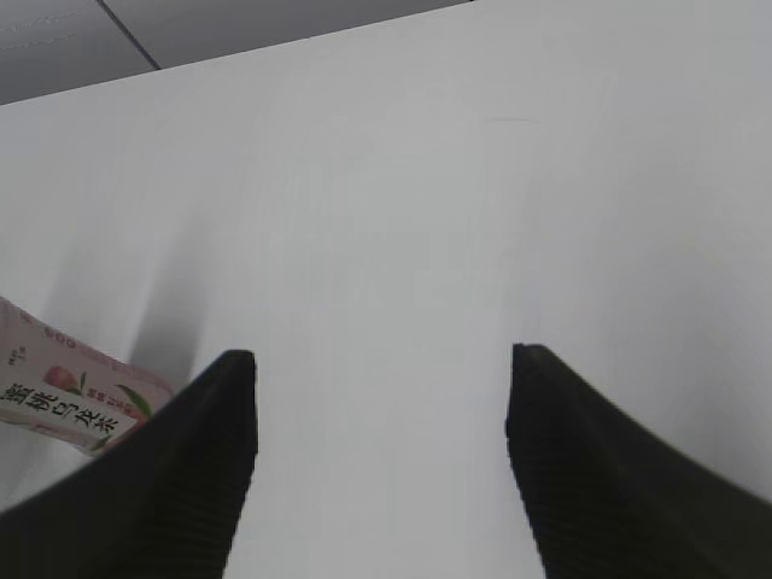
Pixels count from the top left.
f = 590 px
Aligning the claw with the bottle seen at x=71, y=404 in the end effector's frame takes 7 inches to the left and 5 inches down.
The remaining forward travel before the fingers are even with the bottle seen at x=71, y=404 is 7 inches.
